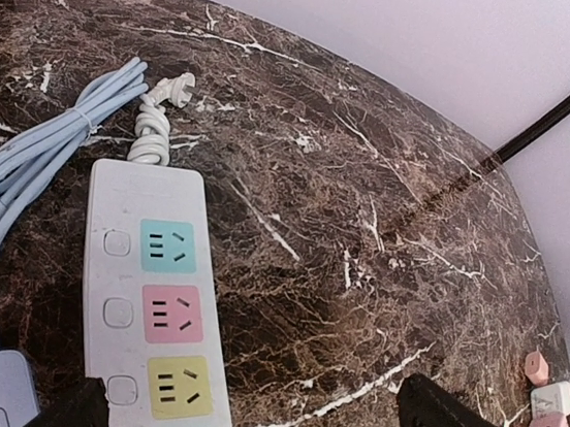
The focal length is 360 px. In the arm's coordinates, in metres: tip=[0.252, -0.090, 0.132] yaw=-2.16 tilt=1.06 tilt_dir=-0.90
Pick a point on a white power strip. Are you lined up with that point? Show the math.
White power strip: at (151, 326)
Spot straight below the gripper: (169, 404)
Offset right in the picture: about -0.013 m
Offset up in the picture: about 0.042 m
Picture right, in the arm's axes = (cos(yaw), sin(yaw)) = (cos(-2.16), sin(-2.16)) = (-0.556, -0.831)
Picture up, in the arm's axes = (-sin(yaw), cos(yaw)) = (0.831, -0.556)
Move = offset right * picture right + offset up * picture up = -0.013 * (-0.556, -0.831) + 0.042 * (0.831, -0.556) = (0.042, -0.013) m
New position = tip + move = (0.252, -0.090) + (0.042, -0.013) = (0.294, -0.103) m
Length of the move = sqrt(0.042^2 + (-0.013)^2) = 0.044 m
Lined up (within 0.02 m)? 0.044 >= 0.02, so no
